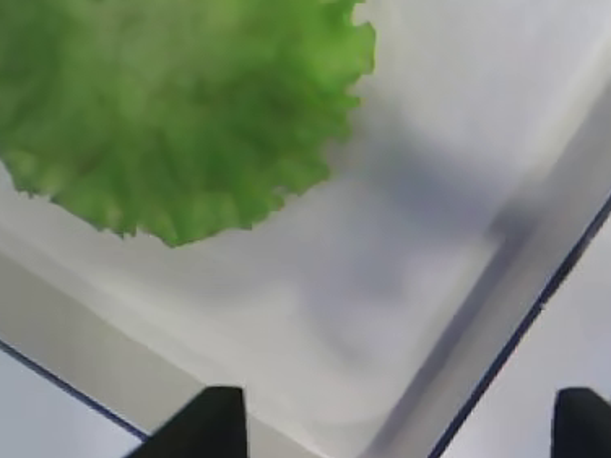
Would the gripper still be short of the lettuce @ <161, 57> after advancing 21cm in the direction it points? Format: JSON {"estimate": false}
Identify whether the lettuce @ <161, 57> is left or right of the gripper in the image. Format: JSON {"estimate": "left"}
